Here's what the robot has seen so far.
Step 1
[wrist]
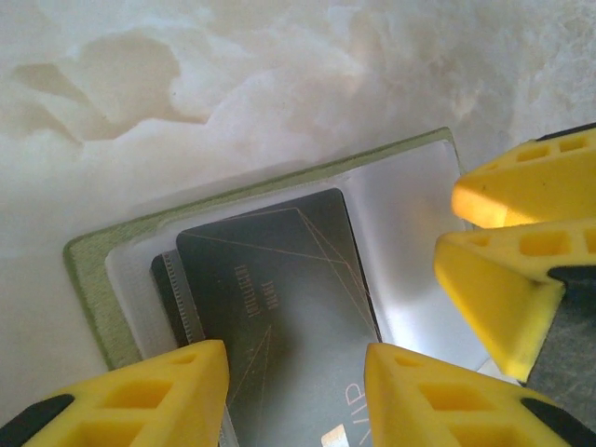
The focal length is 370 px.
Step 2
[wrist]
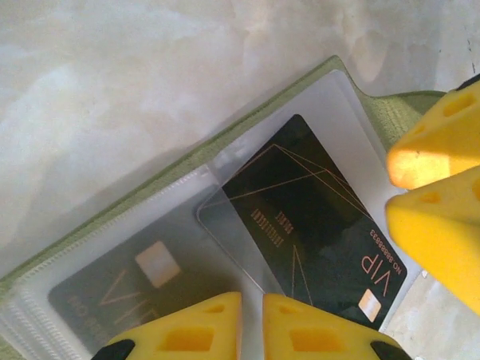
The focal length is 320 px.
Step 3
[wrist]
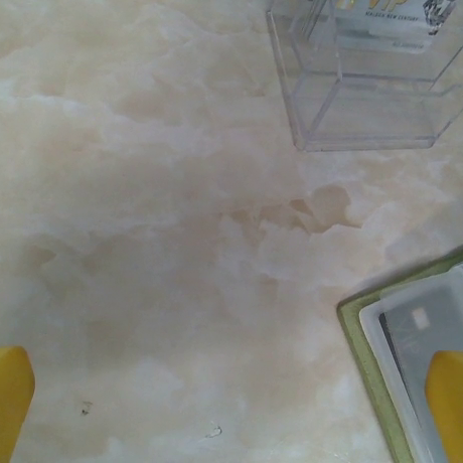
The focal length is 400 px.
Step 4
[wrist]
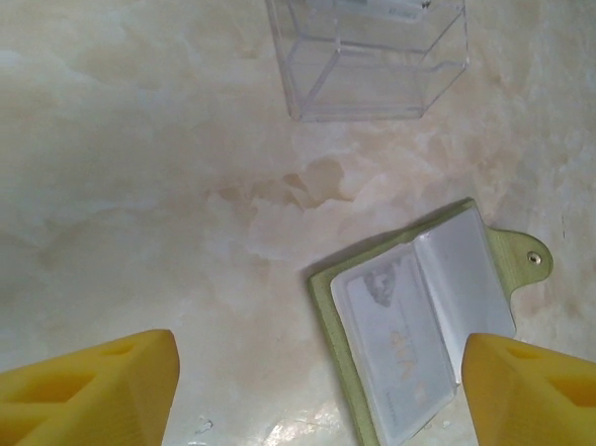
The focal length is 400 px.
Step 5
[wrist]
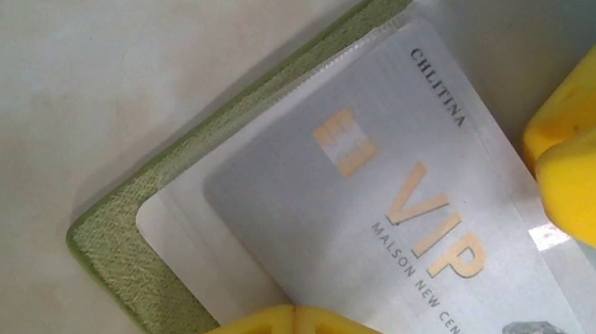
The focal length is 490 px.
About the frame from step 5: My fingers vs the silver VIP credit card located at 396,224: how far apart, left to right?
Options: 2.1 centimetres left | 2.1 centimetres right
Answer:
2.1 centimetres right
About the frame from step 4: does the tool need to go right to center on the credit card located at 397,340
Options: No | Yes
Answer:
Yes
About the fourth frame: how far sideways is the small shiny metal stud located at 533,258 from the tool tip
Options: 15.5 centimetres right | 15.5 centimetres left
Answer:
15.5 centimetres right
